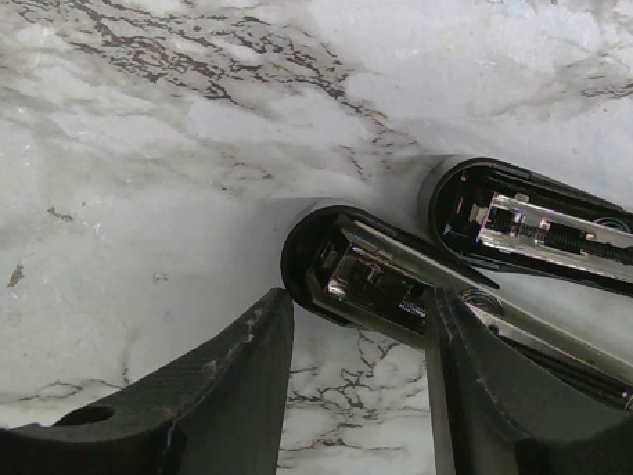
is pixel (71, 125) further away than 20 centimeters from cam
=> No.
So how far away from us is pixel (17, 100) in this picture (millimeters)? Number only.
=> 152
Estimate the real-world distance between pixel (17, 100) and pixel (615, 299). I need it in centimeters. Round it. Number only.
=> 18
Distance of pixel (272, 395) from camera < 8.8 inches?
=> Yes.
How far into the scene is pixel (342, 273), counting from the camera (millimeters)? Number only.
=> 157
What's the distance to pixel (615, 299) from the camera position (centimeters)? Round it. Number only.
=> 19
